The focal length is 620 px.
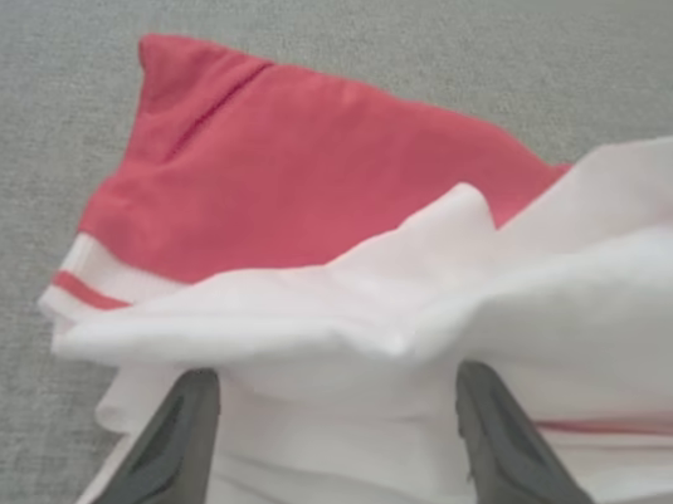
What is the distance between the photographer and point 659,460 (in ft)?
0.33

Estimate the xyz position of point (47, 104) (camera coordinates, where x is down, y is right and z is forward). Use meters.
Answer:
(-0.043, -0.085, 0.185)

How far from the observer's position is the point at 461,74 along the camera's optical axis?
22.6 centimetres

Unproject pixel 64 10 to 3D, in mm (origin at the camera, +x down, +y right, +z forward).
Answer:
(-87, -98, 231)

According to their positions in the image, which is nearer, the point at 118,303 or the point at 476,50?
the point at 118,303

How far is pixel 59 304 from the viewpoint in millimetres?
107

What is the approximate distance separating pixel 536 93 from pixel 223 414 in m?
0.17

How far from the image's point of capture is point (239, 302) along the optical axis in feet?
0.35

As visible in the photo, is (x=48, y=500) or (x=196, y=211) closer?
(x=48, y=500)

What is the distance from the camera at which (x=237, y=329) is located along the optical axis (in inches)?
3.92

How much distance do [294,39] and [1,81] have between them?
0.322 ft

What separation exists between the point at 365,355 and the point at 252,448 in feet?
0.09

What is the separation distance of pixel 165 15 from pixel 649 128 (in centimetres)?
17.6

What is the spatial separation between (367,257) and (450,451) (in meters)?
0.04

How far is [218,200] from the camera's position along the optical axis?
0.13 meters

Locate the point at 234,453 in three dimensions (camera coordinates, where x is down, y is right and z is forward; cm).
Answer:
(3.6, -1.8, 10.7)

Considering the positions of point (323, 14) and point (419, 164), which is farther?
point (323, 14)

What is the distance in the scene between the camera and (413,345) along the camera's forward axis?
0.10 meters

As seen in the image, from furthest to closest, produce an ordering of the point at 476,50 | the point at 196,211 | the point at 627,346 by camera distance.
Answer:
1. the point at 476,50
2. the point at 196,211
3. the point at 627,346

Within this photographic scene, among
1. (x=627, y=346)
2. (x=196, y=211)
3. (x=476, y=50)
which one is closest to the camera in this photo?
(x=627, y=346)

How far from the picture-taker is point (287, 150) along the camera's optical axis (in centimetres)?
13.3

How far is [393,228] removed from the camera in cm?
13.9
